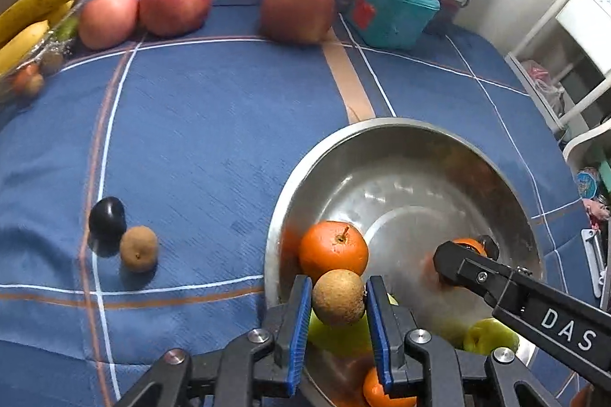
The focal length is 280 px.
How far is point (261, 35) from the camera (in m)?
0.24
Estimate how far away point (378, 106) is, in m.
0.23
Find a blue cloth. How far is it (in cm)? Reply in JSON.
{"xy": [195, 128], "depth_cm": 17.8}
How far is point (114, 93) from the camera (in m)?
0.17
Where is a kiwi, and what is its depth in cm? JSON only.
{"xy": [339, 305], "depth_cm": 10.8}
